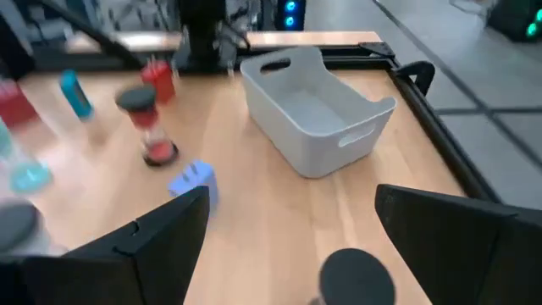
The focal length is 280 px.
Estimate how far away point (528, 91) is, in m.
2.038
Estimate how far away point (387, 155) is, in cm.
38.3
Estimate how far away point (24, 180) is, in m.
0.339
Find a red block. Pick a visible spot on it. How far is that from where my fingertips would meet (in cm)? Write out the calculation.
Where the fingertips would meet: at (296, 198), depth ≈ 10.9 cm
Red block: at (157, 73), depth ≈ 44.2 cm
Forward = object depth - fingertip depth = 44.2 - 10.9 = 33.3 cm
Right of the fingertips ≈ -19.2 cm
Down from the fingertips ≈ -14.4 cm
Distance = sqrt(forward^2 + right^2 + down^2) = sqrt(33.3^2 + (-19.2)^2 + (-14.4)^2) = 41.0 cm
